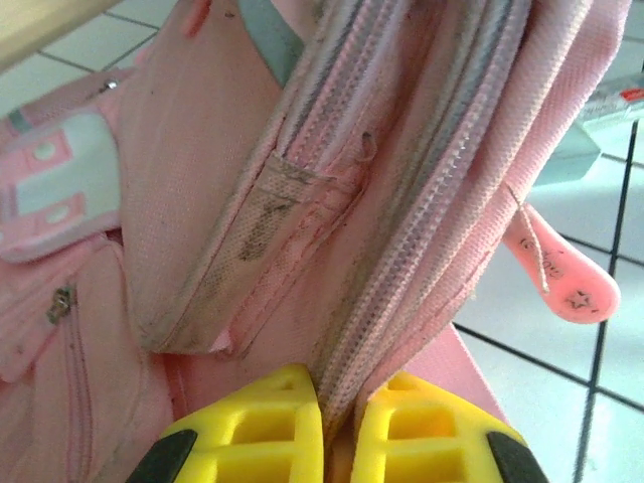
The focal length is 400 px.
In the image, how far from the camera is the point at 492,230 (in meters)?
0.072

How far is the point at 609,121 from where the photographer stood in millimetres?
337

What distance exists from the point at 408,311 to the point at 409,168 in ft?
0.084

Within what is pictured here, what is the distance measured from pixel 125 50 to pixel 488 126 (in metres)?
0.495

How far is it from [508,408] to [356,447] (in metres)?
0.195

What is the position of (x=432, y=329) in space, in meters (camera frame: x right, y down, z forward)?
(0.021, 0.016, 0.074)

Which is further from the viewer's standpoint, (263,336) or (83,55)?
(83,55)

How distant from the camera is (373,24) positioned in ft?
0.232

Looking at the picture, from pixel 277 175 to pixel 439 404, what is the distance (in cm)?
5.5

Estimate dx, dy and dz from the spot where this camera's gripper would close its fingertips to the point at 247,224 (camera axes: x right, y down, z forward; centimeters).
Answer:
(-1.9, -3.9, 0.0)

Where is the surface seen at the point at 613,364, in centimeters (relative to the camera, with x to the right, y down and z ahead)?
(17.0, 7.0, 22.9)

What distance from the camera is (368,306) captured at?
0.073 metres

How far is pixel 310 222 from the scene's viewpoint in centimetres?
9.3

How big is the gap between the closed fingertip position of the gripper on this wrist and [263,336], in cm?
2.6

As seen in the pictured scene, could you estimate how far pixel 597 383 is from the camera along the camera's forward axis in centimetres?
22.3

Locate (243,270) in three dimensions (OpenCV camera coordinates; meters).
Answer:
(-0.020, 0.007, 0.103)

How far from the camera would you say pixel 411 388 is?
78 mm

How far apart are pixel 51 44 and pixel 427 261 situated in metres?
0.562

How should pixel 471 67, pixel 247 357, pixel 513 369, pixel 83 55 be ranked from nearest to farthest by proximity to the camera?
pixel 471 67
pixel 247 357
pixel 513 369
pixel 83 55

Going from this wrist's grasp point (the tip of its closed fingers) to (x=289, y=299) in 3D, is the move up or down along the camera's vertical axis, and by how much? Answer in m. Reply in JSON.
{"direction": "up", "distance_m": 0.020}

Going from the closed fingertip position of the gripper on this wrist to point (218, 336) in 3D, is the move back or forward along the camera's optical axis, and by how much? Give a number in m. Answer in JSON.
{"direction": "forward", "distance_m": 0.026}

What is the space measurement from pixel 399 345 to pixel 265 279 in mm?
44

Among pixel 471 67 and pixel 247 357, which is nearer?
pixel 471 67

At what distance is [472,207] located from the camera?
0.220 feet

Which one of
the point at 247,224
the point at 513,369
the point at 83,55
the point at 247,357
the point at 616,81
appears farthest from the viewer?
the point at 83,55

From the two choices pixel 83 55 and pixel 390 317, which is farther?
pixel 83 55

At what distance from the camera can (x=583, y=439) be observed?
20.7 cm
